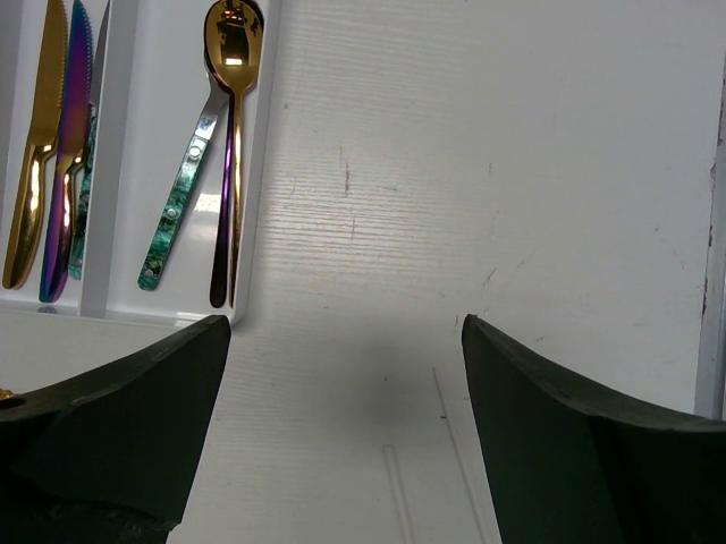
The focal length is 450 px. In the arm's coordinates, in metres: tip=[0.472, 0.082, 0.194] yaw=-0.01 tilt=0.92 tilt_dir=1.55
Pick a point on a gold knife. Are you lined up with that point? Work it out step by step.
Gold knife: at (41, 142)
Where the gripper would land if it went straight down: (351, 308)
Error right in the picture ≈ -0.219 m
Error up in the picture ≈ 0.117 m
Picture right, in the arm's axes = (cos(yaw), sin(yaw)) = (cos(-0.01), sin(-0.01)) = (1.000, -0.010)
Picture up, in the arm's axes = (-sin(yaw), cos(yaw)) = (0.010, 1.000)
Move = error right × picture right + error up × picture up = -0.219 × (1.000, -0.010) + 0.117 × (0.010, 1.000) = (-0.218, 0.119) m
Goal = tip + move = (0.472, 0.082) + (-0.218, 0.119) = (0.254, 0.201) m
Distance to move = √((-0.218)² + 0.119²) = 0.248 m
Lined up (within 0.02 m)? 0.248 ≥ 0.02, so no
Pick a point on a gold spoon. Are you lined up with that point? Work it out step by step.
Gold spoon: at (233, 27)
Where the gripper would land if it went straight down: (351, 308)
Error right in the picture ≈ -0.080 m
Error up in the picture ≈ 0.187 m
Picture right, in the arm's axes = (cos(yaw), sin(yaw)) = (cos(-0.01), sin(-0.01)) = (1.000, -0.010)
Picture up, in the arm's axes = (-sin(yaw), cos(yaw)) = (0.010, 1.000)
Move = error right × picture right + error up × picture up = -0.080 × (1.000, -0.010) + 0.187 × (0.010, 1.000) = (-0.078, 0.188) m
Goal = tip + move = (0.472, 0.082) + (-0.078, 0.188) = (0.394, 0.270) m
Distance to move = √((-0.078)² + 0.188²) = 0.204 m
Lined up (within 0.02 m)? 0.204 ≥ 0.02, so no
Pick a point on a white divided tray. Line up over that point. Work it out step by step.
White divided tray: at (154, 74)
Where the gripper would land if it went straight down: (351, 308)
Error right in the picture ≈ -0.143 m
Error up in the picture ≈ 0.169 m
Picture right, in the arm's axes = (cos(yaw), sin(yaw)) = (cos(-0.01), sin(-0.01)) = (1.000, -0.010)
Picture up, in the arm's axes = (-sin(yaw), cos(yaw)) = (0.010, 1.000)
Move = error right × picture right + error up × picture up = -0.143 × (1.000, -0.010) + 0.169 × (0.010, 1.000) = (-0.141, 0.170) m
Goal = tip + move = (0.472, 0.082) + (-0.141, 0.170) = (0.331, 0.252) m
Distance to move = √((-0.141)² + 0.170²) = 0.221 m
Lined up before the move (within 0.02 m)? 0.221 ≥ 0.02, so no
